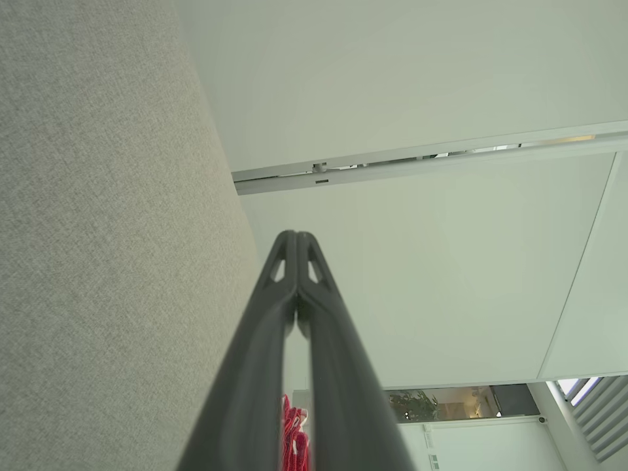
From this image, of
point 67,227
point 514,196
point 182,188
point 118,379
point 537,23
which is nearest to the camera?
point 67,227

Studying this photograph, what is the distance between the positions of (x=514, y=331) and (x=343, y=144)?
3.038 ft

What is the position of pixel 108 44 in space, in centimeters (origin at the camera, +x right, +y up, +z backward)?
(-15.0, 14.1, -21.1)

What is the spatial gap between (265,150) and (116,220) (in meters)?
0.648

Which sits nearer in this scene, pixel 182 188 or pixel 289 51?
pixel 182 188

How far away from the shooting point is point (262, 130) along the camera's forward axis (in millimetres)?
789

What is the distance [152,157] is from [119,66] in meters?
0.072

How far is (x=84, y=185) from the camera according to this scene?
0.184 m

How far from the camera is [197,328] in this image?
1.035 feet

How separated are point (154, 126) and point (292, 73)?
53.5 cm

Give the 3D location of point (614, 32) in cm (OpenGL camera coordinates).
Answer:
(62.2, 41.9, -65.6)

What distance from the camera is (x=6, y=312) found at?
0.455 ft

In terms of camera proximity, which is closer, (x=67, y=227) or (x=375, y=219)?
(x=67, y=227)

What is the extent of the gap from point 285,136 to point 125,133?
606 mm

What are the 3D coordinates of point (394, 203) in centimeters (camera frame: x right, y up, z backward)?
(22.1, 9.2, -90.6)

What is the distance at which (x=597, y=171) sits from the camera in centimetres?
83.1

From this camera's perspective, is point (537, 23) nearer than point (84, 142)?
No

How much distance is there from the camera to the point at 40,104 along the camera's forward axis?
0.514 feet

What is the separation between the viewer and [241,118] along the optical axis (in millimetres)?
771

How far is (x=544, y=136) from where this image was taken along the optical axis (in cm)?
78.5

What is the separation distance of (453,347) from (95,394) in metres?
1.276

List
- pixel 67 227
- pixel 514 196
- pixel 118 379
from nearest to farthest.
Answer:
1. pixel 67 227
2. pixel 118 379
3. pixel 514 196

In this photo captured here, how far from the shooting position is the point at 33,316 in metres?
0.151
